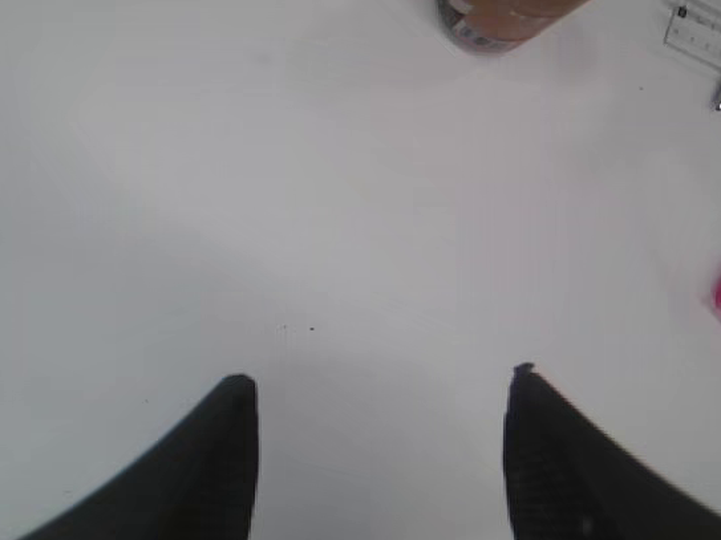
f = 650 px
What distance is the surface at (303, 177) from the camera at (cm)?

31.3 centimeters

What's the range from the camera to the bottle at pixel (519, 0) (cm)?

25.9 centimeters

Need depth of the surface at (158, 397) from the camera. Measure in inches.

12.0 inches

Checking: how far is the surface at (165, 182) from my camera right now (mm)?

300 millimeters

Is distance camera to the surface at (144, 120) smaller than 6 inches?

no

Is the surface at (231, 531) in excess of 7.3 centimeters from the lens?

yes

